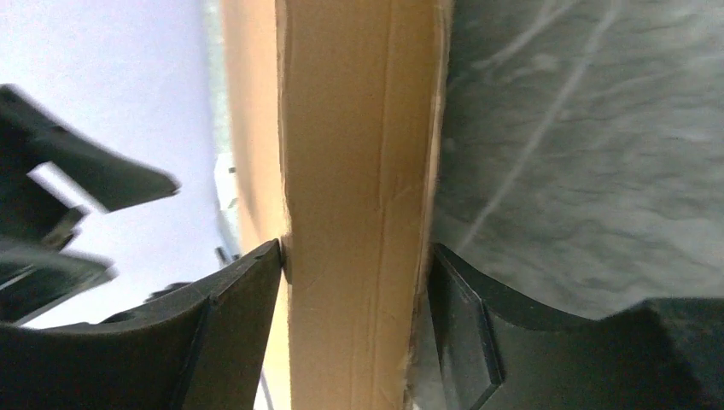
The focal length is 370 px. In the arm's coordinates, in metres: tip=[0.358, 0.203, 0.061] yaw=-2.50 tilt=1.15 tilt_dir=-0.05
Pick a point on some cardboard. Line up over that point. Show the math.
Cardboard: at (350, 162)
Spot straight below the gripper: (452, 229)
Offset right in the image ≈ 0.027 m, ignoring height (the point only appears left of the landing spot because of the viewpoint)
Offset up in the image ≈ 0.039 m
Image right, in the arm's axes = (cos(yaw), sin(yaw)) = (cos(-2.50), sin(-2.50)) = (-0.801, -0.598)
Image up, in the arm's axes = (-sin(yaw), cos(yaw)) = (0.598, -0.801)
Move = offset right * image right + offset up * image up = 0.027 * (-0.801, -0.598) + 0.039 * (0.598, -0.801) = (0.002, -0.047) m
New position = tip + move = (0.358, 0.203) + (0.002, -0.047) = (0.360, 0.156) m
Distance to move = sqrt(0.002^2 + (-0.047)^2) = 0.047 m
Already lined up (within 0.02 m)? 0.047 >= 0.02, so no
